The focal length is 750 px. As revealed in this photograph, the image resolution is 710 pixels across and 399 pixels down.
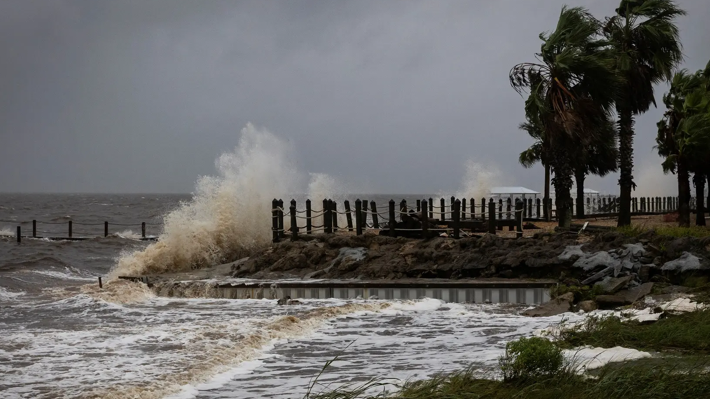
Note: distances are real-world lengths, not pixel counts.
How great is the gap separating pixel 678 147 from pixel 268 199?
49.8 ft

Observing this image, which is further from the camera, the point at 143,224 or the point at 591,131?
the point at 143,224

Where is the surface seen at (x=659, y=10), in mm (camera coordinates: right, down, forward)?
(10770, -6679, 26236)

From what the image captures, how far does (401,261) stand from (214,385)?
10410mm

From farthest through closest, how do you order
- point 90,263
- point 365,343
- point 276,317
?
point 90,263, point 276,317, point 365,343

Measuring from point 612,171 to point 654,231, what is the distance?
26.5 meters

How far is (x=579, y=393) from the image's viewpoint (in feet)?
19.7

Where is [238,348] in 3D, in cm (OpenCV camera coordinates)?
(-163, 208, 1042)

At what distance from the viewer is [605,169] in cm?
4337

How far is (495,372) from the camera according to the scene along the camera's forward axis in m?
7.54

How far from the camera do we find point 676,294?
513 inches

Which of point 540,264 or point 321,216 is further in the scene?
point 321,216

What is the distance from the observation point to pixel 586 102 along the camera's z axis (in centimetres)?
2342

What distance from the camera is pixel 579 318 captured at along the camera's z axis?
12.2 metres

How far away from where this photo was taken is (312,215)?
1458 inches

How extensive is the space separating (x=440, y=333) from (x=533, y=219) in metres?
23.9

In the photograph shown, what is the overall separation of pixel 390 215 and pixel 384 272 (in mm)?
4753

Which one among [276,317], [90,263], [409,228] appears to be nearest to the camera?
[276,317]

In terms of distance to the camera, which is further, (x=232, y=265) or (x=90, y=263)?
(x=90, y=263)

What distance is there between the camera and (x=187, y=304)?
1638cm

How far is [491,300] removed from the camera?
51.4 feet

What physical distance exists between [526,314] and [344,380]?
6202 millimetres

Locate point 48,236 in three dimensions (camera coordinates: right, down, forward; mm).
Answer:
(-19940, 2390, 48845)
